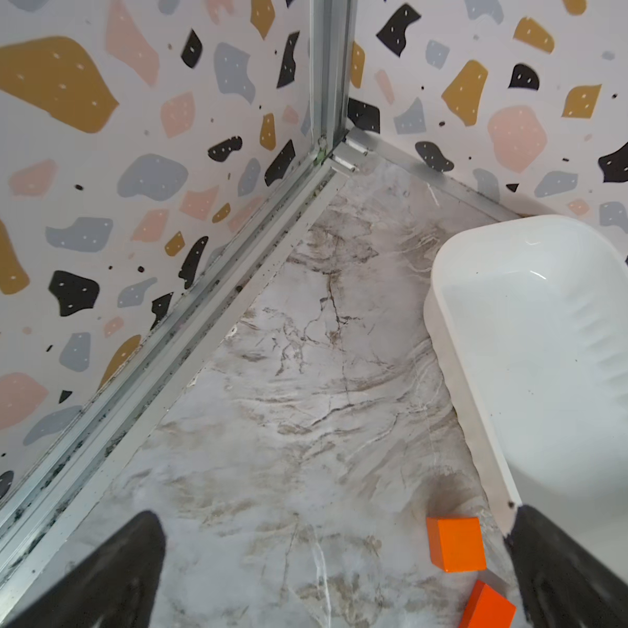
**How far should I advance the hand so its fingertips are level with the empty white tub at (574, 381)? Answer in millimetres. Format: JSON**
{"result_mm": 194}

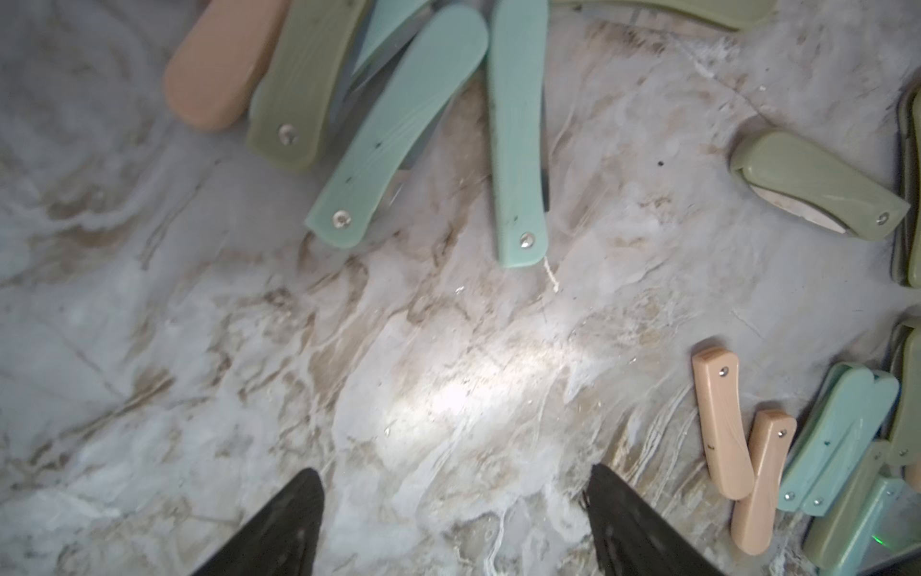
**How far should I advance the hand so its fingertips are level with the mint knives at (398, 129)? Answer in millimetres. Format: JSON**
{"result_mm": 73}

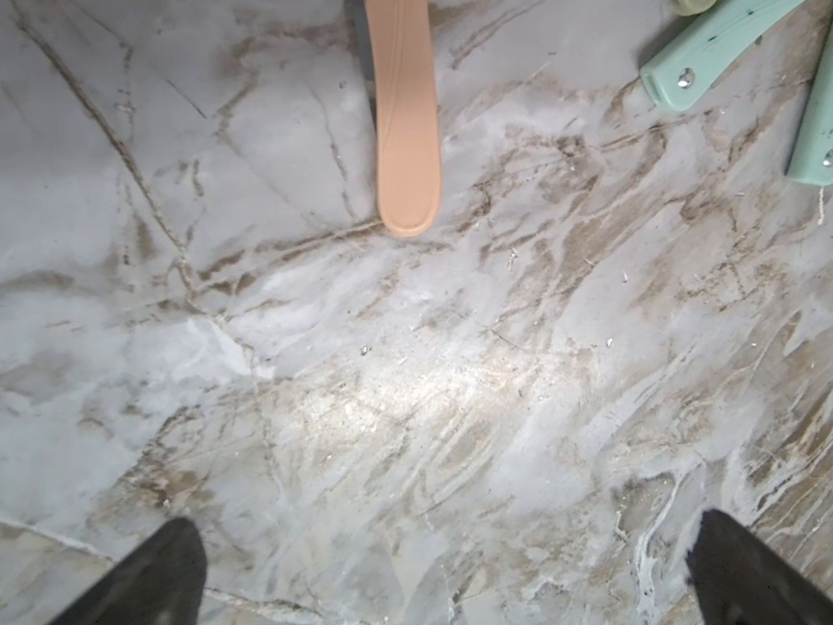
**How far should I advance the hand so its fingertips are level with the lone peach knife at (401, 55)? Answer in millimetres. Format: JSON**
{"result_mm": 101}

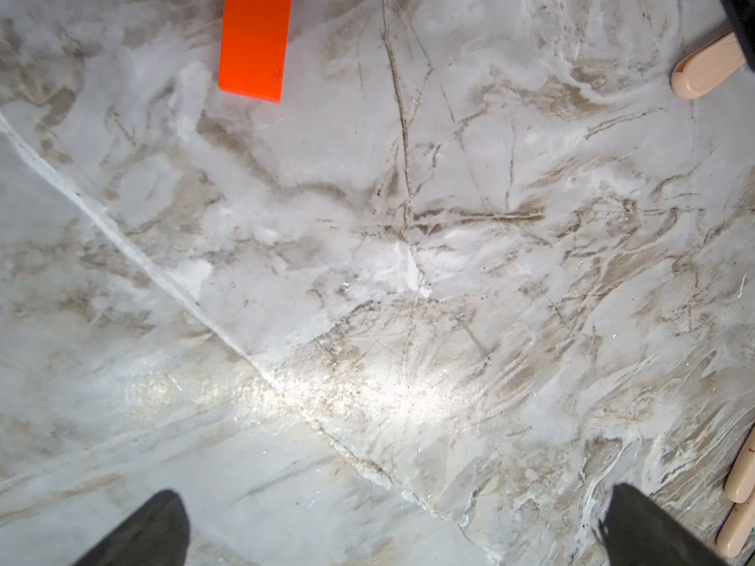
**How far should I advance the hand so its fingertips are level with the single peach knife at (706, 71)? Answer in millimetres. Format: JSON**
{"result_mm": 194}

